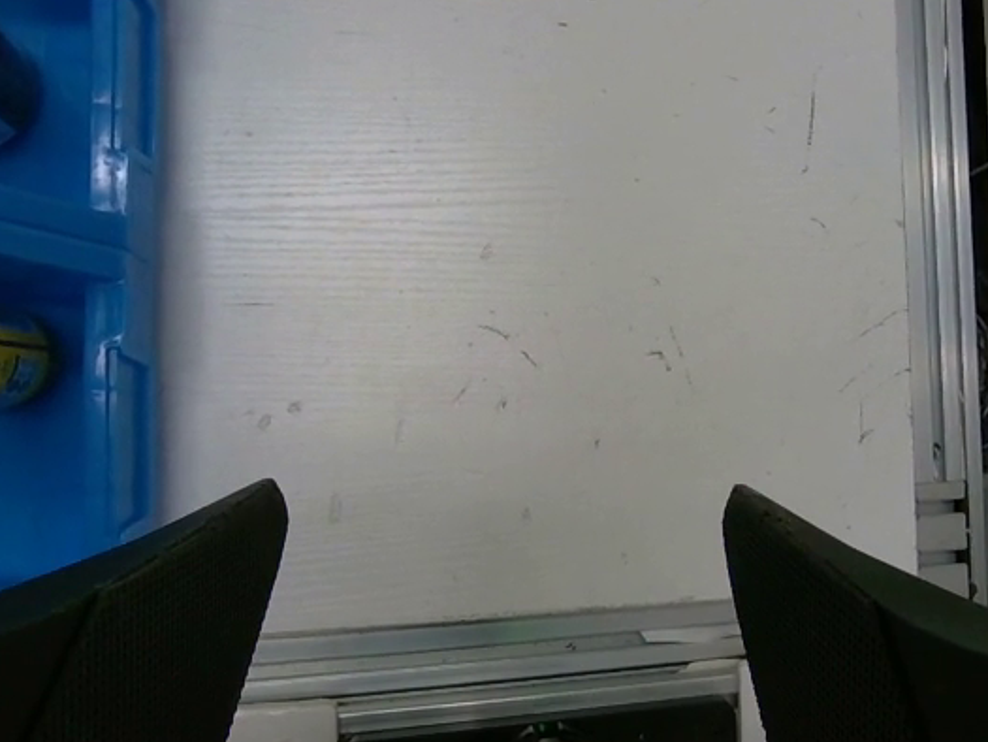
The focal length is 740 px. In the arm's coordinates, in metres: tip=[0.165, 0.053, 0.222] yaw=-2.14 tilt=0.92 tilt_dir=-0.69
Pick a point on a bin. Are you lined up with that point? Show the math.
Bin: at (46, 447)
Where the gripper would land, going straight down: (452, 463)
Offset right in the image ≈ -0.182 m
Offset up in the image ≈ 0.007 m
Image right, in the arm's axes = (cos(yaw), sin(yaw)) = (cos(-2.14), sin(-2.14)) = (-0.539, -0.842)
Image up, in the arm's axes = (-sin(yaw), cos(yaw)) = (0.842, -0.539)
Move = offset right × image right + offset up × image up = -0.182 × (-0.539, -0.842) + 0.007 × (0.842, -0.539) = (0.104, 0.149) m
Target = tip + move = (0.165, 0.053) + (0.104, 0.149) = (0.269, 0.202) m
Distance to move = √(0.104² + 0.149²) = 0.182 m
Lined up (within 0.02 m)? 0.182 ≥ 0.02, so no
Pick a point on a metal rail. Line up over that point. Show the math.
Metal rail: at (938, 258)
Where the gripper would land, going straight down: (452, 463)
Offset right in the image ≈ 0.285 m
Offset up in the image ≈ 0.118 m
Image right, in the arm's axes = (cos(yaw), sin(yaw)) = (cos(-2.14), sin(-2.14)) = (-0.539, -0.842)
Image up, in the arm's axes = (-sin(yaw), cos(yaw)) = (0.842, -0.539)
Move = offset right × image right + offset up × image up = 0.285 × (-0.539, -0.842) + 0.118 × (0.842, -0.539) = (-0.054, -0.304) m
Target = tip + move = (0.165, 0.053) + (-0.054, -0.304) = (0.111, -0.251) m
Distance to move = √((-0.054)² + (-0.304)²) = 0.309 m
Lined up to begin with (within 0.02 m)? 0.309 ≥ 0.02, so no
